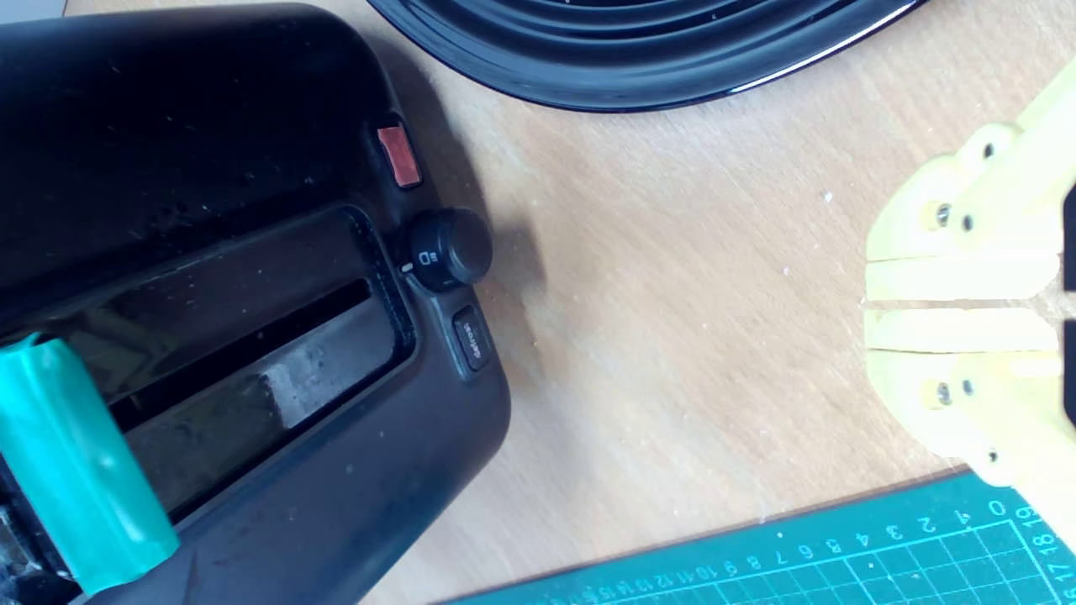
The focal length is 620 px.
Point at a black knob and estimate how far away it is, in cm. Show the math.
Position in the image: (450, 242)
Endpoints: (410, 256), (490, 241)
Size in pixels = √((490 − 410)² + (256 − 241)²) = 81 px
True size ≈ 3.8 cm
Depth = focal length × true size / size in pixels = 620 × 3.8 / 81 = 29.1 cm
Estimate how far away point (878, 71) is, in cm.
22.0
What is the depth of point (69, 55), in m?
0.174
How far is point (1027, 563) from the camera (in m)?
0.252
